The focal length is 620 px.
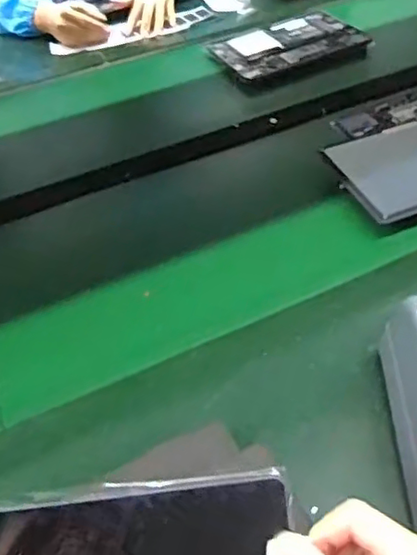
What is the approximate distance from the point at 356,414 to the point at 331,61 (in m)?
0.667

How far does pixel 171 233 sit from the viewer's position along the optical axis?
836mm

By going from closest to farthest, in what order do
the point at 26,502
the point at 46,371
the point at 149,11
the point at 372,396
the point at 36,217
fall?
the point at 26,502 → the point at 372,396 → the point at 46,371 → the point at 36,217 → the point at 149,11

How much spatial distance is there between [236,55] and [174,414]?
0.691m

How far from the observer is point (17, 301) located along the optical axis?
31.00 inches

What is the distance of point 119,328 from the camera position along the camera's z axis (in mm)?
690

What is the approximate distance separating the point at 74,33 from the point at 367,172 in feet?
2.197

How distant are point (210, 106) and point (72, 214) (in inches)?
12.90

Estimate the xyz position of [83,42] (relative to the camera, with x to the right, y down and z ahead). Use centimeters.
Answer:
(-23.8, -45.1, 114.3)

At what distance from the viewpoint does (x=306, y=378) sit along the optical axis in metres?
0.598

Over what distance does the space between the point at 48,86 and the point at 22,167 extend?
194 mm

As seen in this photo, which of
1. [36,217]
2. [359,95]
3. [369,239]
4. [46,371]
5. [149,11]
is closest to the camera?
[46,371]

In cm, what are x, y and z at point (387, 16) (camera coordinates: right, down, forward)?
(35.4, -51.8, 115.4)

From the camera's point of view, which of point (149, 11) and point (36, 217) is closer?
point (36, 217)

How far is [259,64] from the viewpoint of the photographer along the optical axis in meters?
1.018

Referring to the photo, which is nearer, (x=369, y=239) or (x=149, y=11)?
(x=369, y=239)

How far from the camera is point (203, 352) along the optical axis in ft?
2.046

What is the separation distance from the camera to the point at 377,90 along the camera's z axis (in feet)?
3.045

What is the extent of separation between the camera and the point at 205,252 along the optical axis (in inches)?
29.45

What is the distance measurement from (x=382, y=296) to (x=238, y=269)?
0.559ft

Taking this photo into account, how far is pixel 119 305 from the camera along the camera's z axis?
706mm

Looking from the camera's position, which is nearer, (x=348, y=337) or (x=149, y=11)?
(x=348, y=337)

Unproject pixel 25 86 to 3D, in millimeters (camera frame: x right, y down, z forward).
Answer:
(-329, -348, 1094)
